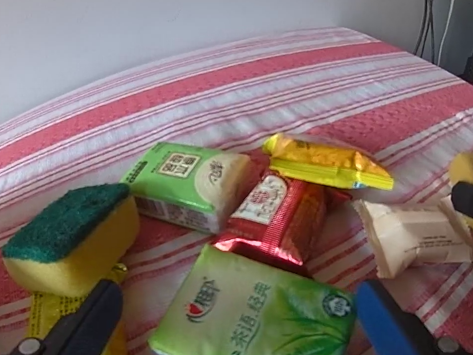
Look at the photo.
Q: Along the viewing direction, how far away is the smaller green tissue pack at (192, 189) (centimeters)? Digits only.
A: 15.6
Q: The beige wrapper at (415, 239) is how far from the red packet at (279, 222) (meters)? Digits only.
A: 0.069
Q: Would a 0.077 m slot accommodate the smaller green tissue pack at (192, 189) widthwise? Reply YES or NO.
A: YES
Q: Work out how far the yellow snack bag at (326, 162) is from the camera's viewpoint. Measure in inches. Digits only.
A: 5.4
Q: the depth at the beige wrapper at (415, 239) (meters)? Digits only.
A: 0.129
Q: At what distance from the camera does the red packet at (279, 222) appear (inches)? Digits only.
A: 5.5
